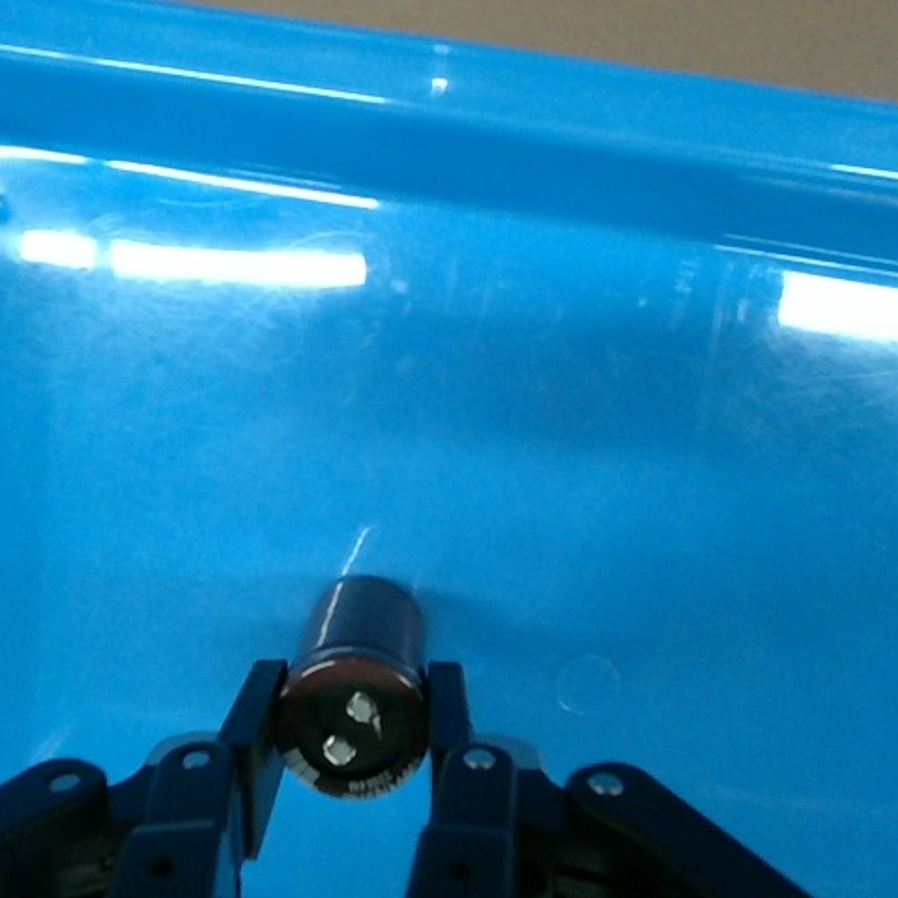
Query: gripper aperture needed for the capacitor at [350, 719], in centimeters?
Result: Looks like 2.7 cm.
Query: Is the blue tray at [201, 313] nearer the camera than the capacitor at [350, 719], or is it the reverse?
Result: The capacitor is in front.
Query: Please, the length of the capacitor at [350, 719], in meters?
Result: 0.050 m or so.
